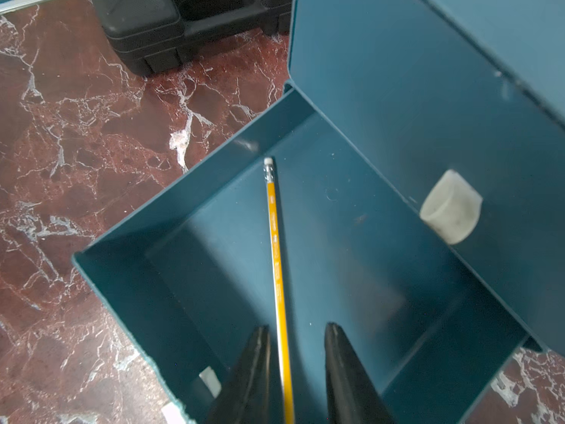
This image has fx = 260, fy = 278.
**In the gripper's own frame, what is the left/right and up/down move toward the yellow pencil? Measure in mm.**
left: 9, down: 78

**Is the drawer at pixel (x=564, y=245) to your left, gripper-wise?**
No

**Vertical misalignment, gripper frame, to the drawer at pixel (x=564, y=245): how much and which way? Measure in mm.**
up: 37

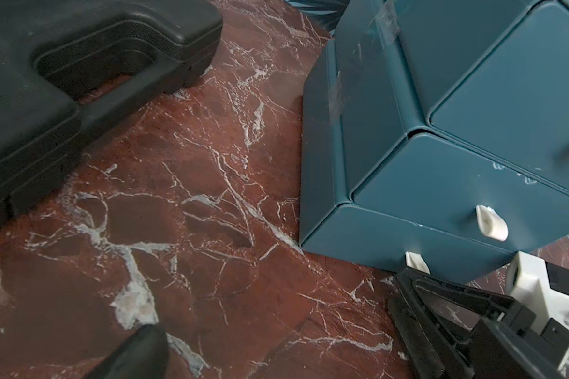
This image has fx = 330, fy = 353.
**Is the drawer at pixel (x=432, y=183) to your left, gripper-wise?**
No

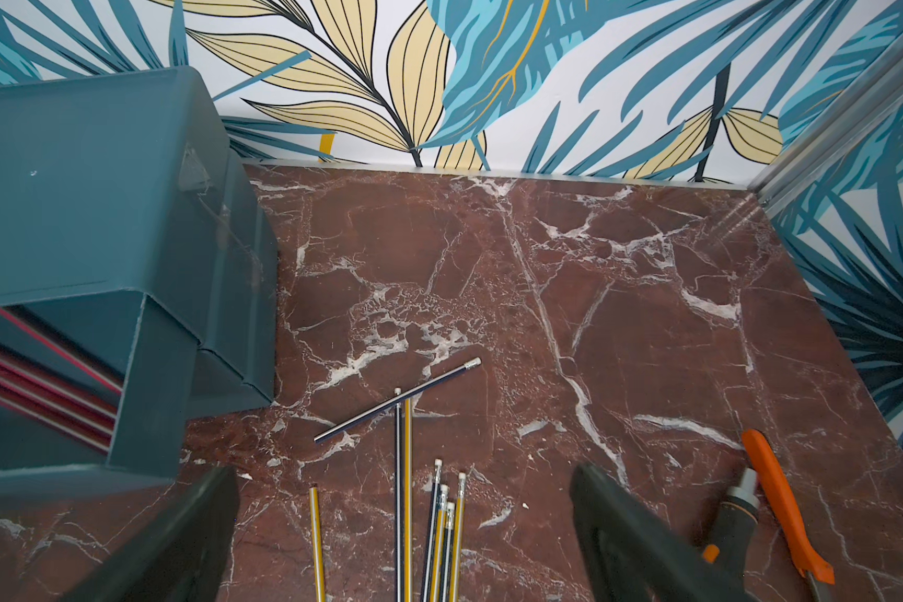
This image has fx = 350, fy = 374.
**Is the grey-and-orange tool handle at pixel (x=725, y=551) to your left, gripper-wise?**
No

